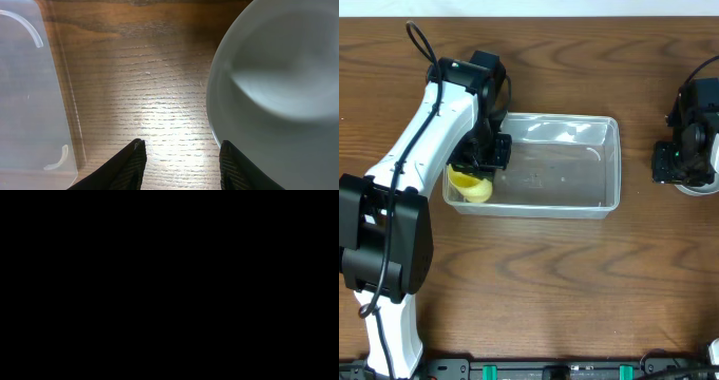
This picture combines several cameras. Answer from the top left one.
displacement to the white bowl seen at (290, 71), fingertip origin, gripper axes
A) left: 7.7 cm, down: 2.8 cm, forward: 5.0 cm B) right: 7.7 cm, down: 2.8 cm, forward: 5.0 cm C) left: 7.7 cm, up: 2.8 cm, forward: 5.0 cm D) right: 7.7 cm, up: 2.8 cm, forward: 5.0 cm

D)

